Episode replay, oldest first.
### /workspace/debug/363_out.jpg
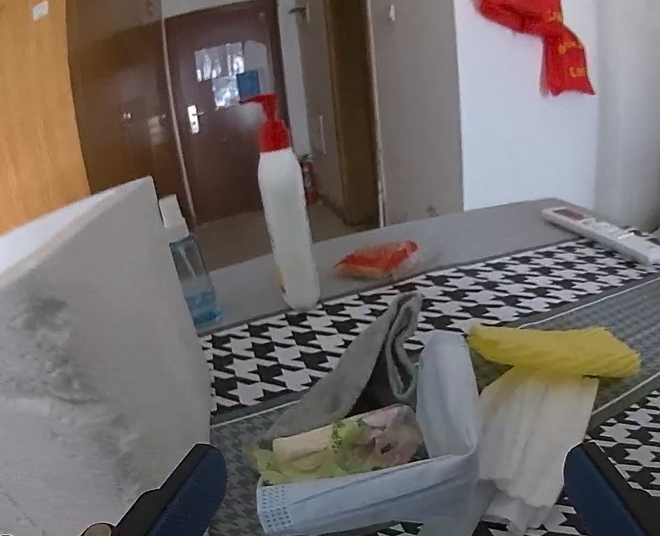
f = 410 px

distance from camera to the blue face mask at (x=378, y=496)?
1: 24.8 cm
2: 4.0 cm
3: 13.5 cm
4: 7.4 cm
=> 3
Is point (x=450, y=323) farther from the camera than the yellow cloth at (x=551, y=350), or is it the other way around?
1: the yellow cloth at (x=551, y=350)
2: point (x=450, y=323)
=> 2
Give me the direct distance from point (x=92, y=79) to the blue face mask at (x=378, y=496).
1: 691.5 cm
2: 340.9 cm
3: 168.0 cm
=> 3
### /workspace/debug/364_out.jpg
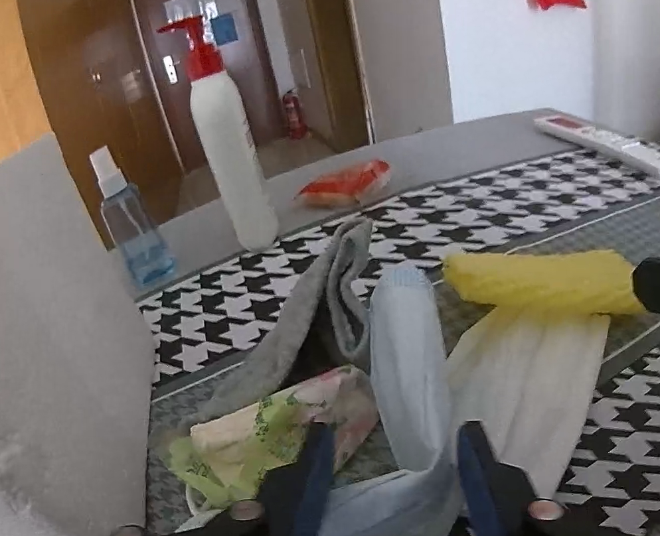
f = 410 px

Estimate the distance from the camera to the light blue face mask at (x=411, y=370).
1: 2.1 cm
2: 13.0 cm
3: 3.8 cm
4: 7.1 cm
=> 2
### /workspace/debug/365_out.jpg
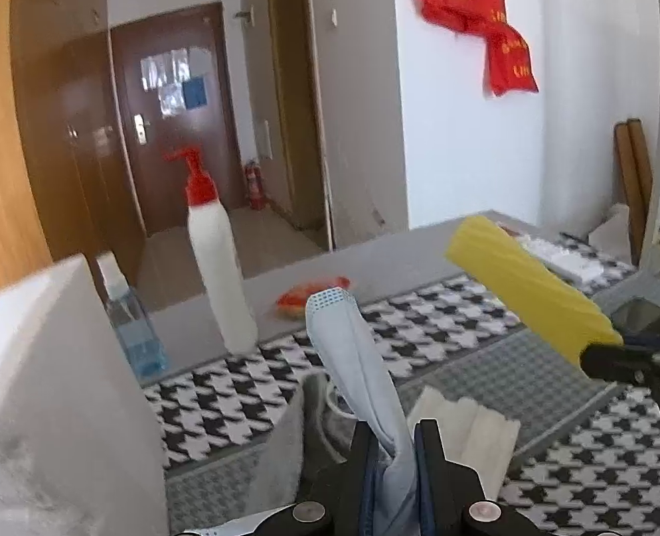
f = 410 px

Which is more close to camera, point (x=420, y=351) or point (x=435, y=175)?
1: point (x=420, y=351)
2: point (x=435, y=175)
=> 1
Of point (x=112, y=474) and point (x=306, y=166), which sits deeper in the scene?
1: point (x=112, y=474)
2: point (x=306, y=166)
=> 2
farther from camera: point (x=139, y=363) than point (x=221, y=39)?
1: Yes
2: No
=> 2
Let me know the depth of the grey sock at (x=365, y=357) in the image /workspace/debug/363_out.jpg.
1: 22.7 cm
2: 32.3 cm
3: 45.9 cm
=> 1
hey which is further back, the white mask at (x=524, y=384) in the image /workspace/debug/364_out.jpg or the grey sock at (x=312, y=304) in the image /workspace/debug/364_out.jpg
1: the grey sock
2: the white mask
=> 1
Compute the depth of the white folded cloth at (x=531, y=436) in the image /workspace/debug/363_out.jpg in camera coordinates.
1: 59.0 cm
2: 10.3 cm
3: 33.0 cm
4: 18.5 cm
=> 4
